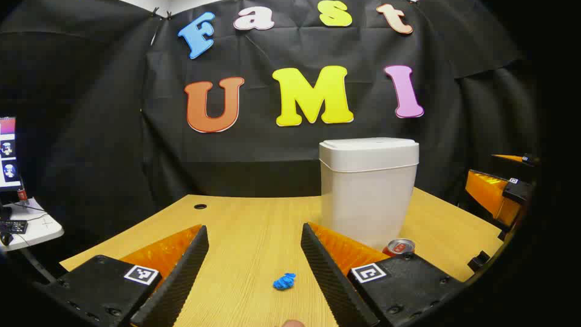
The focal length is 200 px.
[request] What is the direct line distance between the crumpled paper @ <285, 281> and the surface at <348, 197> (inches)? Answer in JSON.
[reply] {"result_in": 7.7}
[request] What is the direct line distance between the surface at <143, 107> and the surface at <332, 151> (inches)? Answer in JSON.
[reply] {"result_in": 35.1}
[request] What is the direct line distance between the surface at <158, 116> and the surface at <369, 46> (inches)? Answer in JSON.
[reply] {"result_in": 43.2}
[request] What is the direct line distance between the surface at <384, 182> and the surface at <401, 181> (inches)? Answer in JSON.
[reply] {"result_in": 1.6}
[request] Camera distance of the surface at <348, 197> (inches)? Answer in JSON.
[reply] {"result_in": 12.7}
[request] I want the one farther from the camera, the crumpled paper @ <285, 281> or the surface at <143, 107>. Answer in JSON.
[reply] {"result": "surface at <143, 107>"}
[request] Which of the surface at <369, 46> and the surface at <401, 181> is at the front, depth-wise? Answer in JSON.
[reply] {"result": "surface at <401, 181>"}
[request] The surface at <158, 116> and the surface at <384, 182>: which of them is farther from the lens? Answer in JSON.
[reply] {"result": "surface at <158, 116>"}
